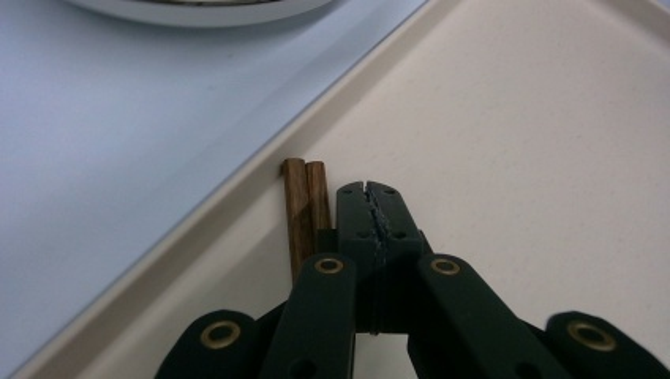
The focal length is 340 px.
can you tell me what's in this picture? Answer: a black robot gripper is over a cream tray beside two brown wooden sticks, with a pale blue surface and part of a round white object at the upper left.
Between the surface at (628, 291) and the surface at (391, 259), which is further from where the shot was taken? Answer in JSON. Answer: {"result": "surface at (628, 291)"}
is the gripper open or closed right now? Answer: it looks closed
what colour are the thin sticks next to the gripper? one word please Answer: brown
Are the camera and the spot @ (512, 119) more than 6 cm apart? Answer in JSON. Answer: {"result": true}
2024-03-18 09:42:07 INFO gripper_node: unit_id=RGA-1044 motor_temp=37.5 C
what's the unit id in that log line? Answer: RGA-1044
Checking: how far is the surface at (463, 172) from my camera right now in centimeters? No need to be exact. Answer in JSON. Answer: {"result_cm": 13}
